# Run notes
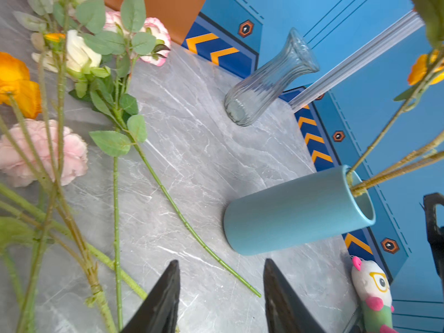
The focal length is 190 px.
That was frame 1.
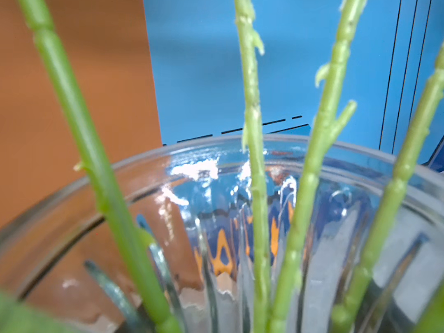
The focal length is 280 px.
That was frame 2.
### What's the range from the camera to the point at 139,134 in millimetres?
248 mm

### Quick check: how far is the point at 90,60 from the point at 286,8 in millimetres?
180 mm

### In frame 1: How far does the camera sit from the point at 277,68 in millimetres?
395 mm

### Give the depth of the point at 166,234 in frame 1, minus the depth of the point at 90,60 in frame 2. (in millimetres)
65 mm

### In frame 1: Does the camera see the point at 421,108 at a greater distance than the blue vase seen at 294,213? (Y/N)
Y

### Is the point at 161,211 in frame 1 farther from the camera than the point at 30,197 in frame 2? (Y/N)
Y

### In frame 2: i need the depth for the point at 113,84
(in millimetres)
226 mm

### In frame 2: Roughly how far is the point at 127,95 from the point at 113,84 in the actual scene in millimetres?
12 mm

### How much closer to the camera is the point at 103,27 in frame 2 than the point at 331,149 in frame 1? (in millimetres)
567 mm

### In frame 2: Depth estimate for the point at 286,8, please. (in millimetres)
257 mm

